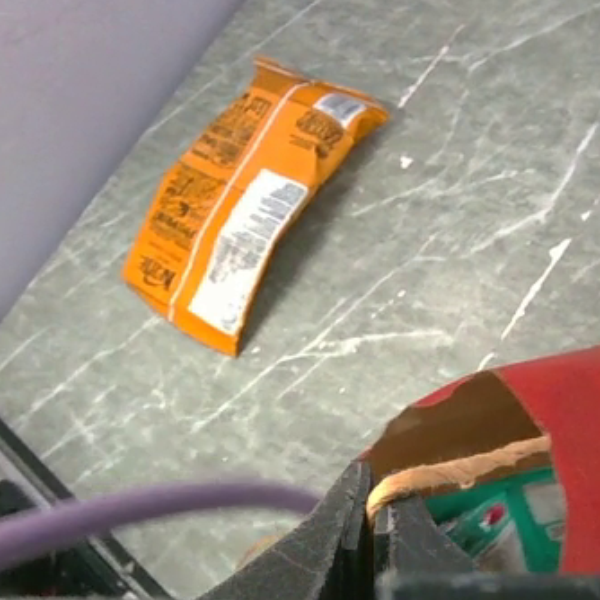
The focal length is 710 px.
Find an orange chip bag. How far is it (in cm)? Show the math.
Position in the image: (236, 191)
Endpoints: (166, 317), (318, 82)
Size in pixels = sqrt((318 - 166)**2 + (317 - 82)**2) = 280 px
Actual size ~ 26.7 cm
Depth = focal length * actual size / size in pixels = 710 * 26.7 / 280 = 67.7 cm
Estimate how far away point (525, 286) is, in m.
0.572
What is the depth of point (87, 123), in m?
0.772
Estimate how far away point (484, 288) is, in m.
0.584
